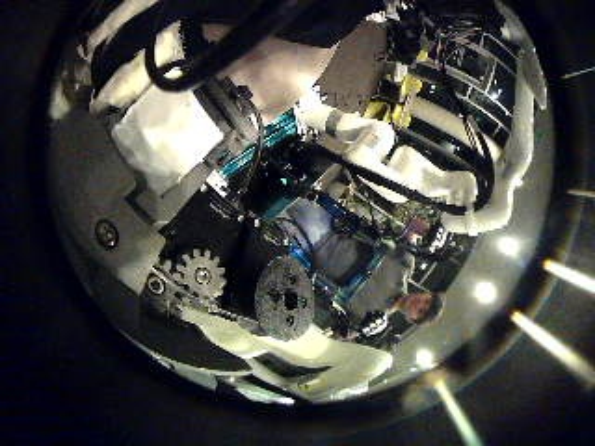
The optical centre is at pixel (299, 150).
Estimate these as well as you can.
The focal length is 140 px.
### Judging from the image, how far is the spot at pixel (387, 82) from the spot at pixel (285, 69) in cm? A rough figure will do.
about 325 cm

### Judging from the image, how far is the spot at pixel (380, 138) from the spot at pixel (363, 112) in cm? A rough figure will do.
about 253 cm

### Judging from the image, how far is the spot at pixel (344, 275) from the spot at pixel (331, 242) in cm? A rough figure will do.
about 19 cm

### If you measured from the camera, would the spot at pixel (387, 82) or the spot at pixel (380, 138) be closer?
the spot at pixel (380, 138)

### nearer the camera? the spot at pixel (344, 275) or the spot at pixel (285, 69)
the spot at pixel (285, 69)

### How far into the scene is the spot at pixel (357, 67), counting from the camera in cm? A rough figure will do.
about 177 cm

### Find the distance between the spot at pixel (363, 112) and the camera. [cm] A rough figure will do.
about 253 cm

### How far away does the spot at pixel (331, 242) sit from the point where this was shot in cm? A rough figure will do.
about 66 cm

